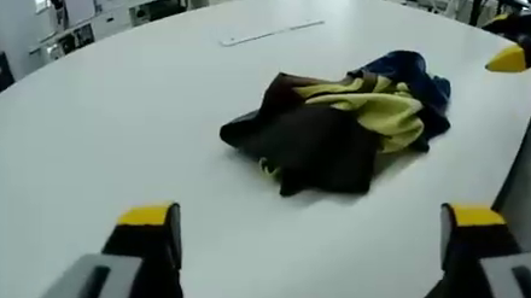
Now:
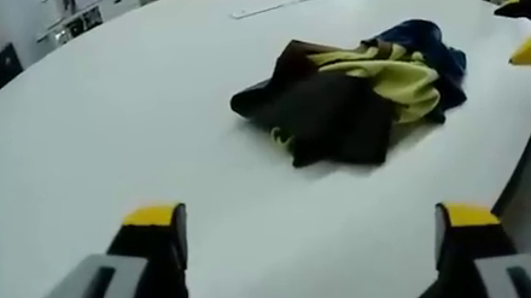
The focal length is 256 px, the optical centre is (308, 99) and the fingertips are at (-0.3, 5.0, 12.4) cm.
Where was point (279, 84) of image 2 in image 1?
[266, 116]
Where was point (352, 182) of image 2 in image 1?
[338, 210]
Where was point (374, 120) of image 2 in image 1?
[358, 151]
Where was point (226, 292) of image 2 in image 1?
out of view
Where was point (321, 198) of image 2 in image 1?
[308, 225]
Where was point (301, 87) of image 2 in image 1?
[287, 119]
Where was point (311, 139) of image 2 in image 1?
[298, 169]
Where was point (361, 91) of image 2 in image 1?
[345, 123]
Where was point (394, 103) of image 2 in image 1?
[377, 134]
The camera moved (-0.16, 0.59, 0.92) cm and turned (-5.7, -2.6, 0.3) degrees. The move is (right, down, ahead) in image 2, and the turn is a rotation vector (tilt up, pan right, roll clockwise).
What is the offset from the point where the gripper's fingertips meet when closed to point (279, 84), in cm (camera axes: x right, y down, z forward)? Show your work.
Same point in image 1: (266, 116)
Lens distortion: small
With the camera's turn undone = (266, 116) rotated by (5.7, 2.6, -0.3) degrees = (278, 91)
Disparity in y = 91 - 84 = 7 px, too small to triangulate
Depth: about 24.8 cm
Right of the camera = (x - centre x) * depth / focal length = (279 - 308) * 24.8 / 256 = -2.8 cm
Down from the camera = (y - centre y) * depth / focal length = (84 - 99) * 24.8 / 256 = -1.5 cm
Offset = (right, down, depth) - fingertips = (-2.8, -1.5, 24.8) - (-0.3, 5.0, 12.4) = (-2.5, -6.5, 12.4) cm
Would the fingertips close on that exact spot? no
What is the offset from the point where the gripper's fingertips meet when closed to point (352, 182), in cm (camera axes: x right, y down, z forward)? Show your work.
Same point in image 1: (338, 210)
Lens distortion: small
With the camera's turn undone = (338, 210) rotated by (5.7, 2.6, -0.3) degrees = (349, 181)
Disparity in x = 349 - 352 = -3 px, too small to triangulate
Depth: about 20.5 cm
Right of the camera: about 3.8 cm
Down from the camera: about 7.0 cm
Offset = (right, down, depth) - fingertips = (3.8, 7.0, 20.5) - (-0.3, 5.0, 12.4) = (4.1, 2.0, 8.1) cm
Would the fingertips close on that exact spot? no
